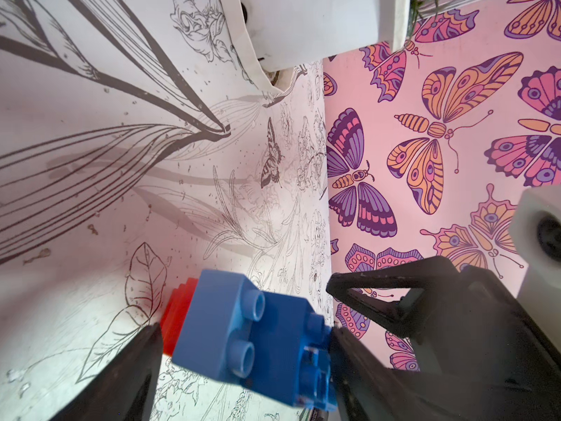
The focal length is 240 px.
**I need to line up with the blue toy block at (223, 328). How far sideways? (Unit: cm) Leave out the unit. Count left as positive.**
0.8

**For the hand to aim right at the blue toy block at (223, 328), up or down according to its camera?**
up

